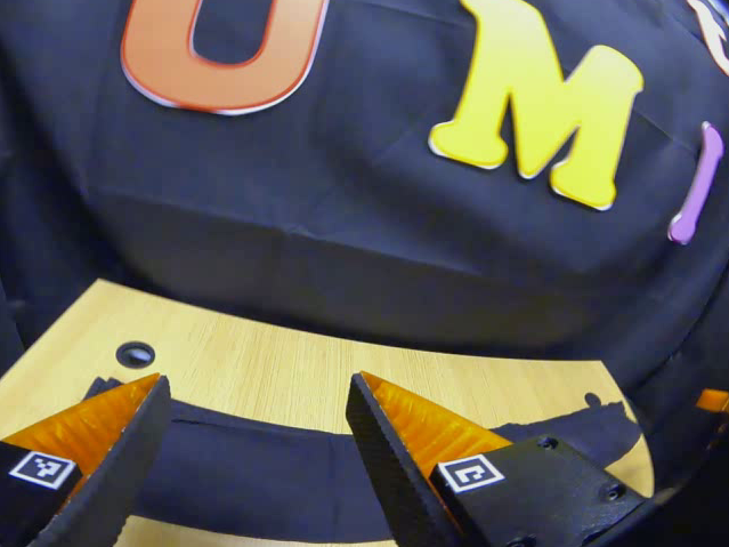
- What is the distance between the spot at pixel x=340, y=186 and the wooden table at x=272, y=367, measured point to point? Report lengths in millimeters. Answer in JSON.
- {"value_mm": 280}
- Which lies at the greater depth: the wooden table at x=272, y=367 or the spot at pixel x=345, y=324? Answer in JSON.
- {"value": "spot at pixel x=345, y=324"}
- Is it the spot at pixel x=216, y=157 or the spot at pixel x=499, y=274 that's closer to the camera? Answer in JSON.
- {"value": "spot at pixel x=216, y=157"}
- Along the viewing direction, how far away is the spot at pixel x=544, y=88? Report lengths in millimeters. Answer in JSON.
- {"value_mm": 395}
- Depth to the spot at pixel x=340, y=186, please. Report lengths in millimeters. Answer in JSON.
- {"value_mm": 449}
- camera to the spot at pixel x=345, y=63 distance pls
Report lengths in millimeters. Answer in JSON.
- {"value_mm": 377}
